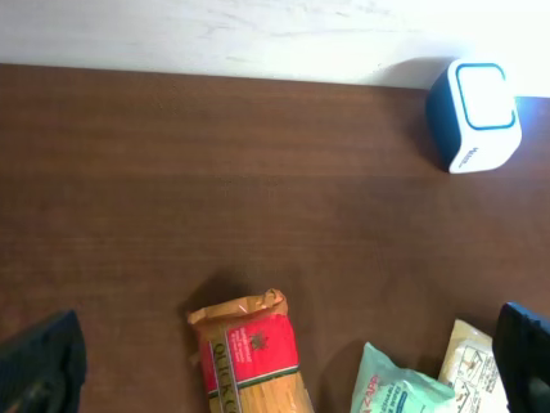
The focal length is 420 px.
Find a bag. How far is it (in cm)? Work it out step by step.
Position in the image: (248, 354)
Edge pixels: (204, 372), (296, 349)
Size in the image = √((296 − 204)² + (372 − 349)²) = 95 px
Actual size ≈ 8.0 cm
Distance = focal length × actual size ÷ size in the image = 420 × 8.0 ÷ 95 = 35.4 cm
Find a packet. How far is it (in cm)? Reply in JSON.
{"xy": [395, 389], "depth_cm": 35.7}
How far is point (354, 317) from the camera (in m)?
0.420
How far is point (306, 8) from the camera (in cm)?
47.2
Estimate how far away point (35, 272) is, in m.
0.382
